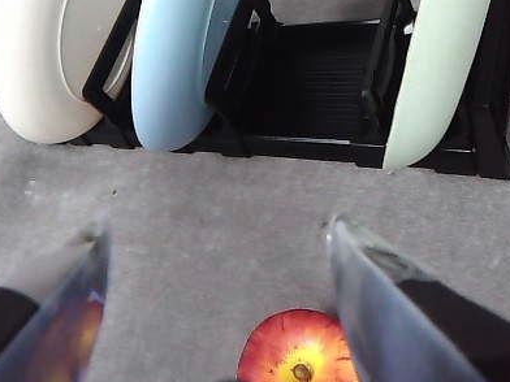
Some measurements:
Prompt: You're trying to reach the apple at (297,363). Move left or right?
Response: Right

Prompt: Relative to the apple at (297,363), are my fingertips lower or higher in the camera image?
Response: Higher

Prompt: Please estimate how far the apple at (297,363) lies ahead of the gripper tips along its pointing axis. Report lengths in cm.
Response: Around 11.0 centimetres

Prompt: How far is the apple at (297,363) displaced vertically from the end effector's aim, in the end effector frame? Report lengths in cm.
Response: Down: 14.2 centimetres

